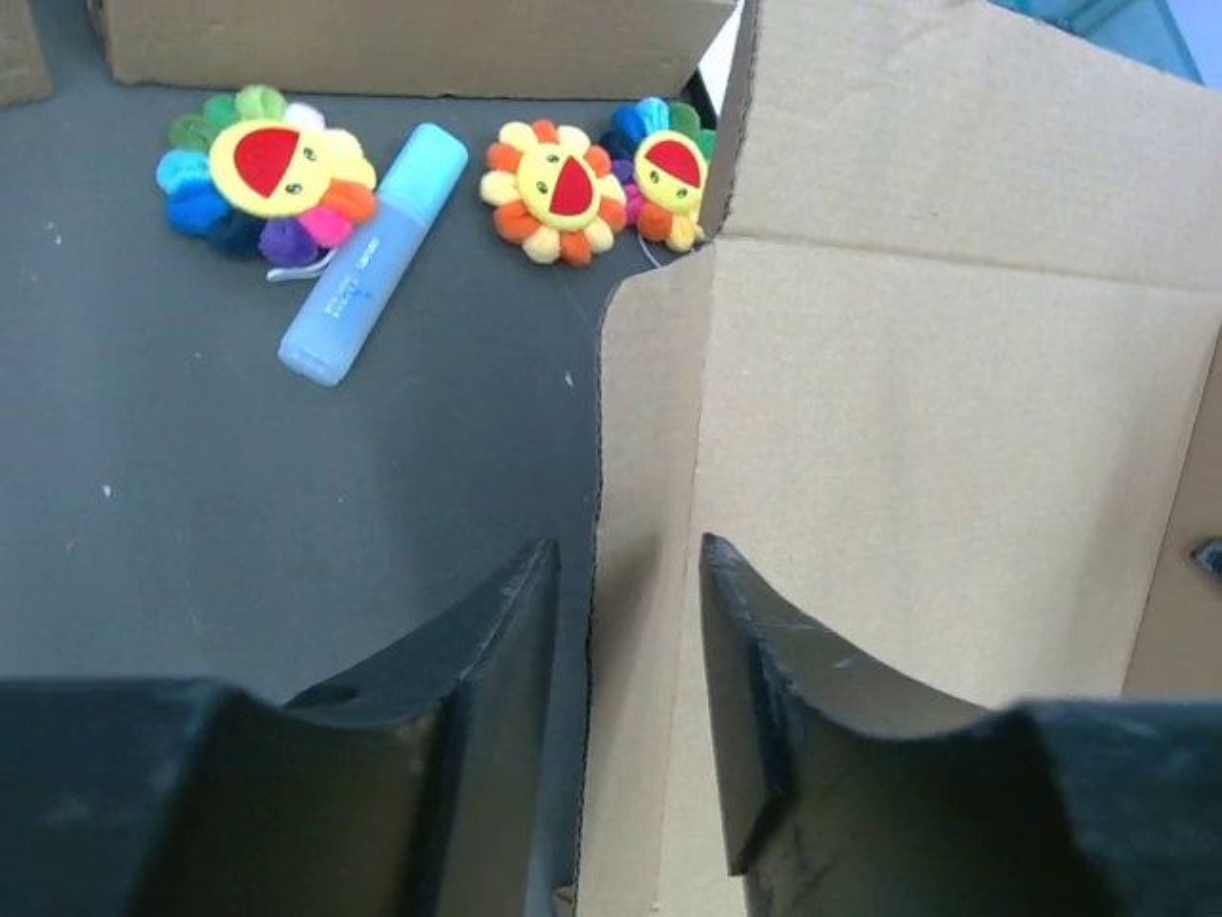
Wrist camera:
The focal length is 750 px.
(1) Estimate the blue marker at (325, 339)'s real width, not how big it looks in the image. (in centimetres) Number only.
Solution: 2.2
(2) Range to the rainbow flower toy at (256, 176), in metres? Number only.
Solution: 0.255
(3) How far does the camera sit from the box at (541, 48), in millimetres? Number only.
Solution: 322
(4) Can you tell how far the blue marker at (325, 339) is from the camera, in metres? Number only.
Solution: 0.256
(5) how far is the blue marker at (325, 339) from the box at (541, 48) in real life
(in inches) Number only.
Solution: 6.5
